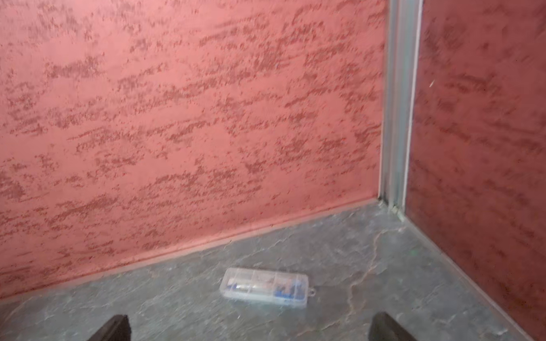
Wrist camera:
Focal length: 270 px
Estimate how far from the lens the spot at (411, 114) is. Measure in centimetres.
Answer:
46.9 cm
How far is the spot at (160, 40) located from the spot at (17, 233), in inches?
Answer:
15.5 in
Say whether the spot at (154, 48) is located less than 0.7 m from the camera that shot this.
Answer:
Yes
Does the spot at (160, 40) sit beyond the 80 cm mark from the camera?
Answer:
No
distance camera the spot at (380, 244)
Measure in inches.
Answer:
17.4 in
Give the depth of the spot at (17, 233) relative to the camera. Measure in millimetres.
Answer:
419 mm
